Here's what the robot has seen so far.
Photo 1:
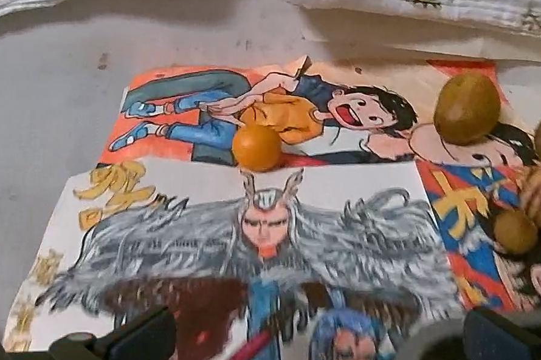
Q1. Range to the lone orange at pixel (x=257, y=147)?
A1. The depth of the lone orange at pixel (x=257, y=147) is 308 mm.

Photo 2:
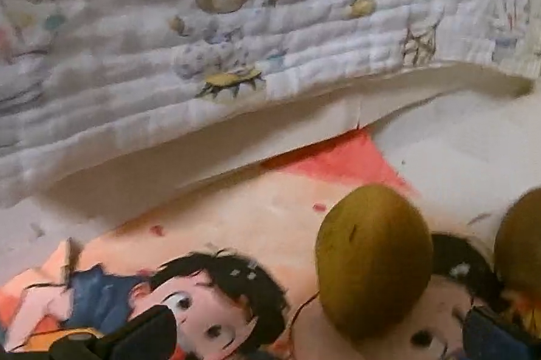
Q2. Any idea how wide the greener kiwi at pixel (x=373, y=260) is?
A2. From the image, the width of the greener kiwi at pixel (x=373, y=260) is estimated at 60 mm.

